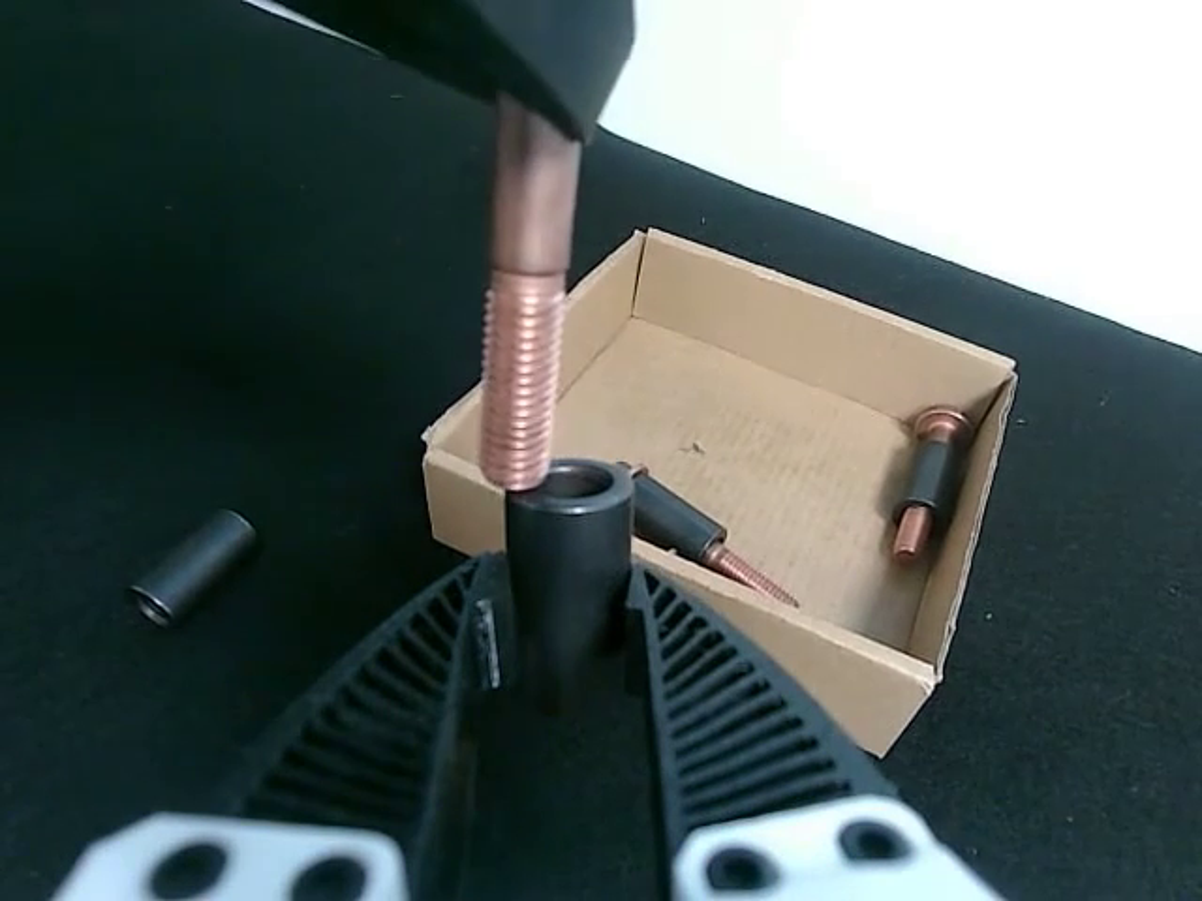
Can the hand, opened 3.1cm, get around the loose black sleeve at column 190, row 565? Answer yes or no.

Yes

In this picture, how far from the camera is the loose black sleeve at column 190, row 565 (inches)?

9.8in

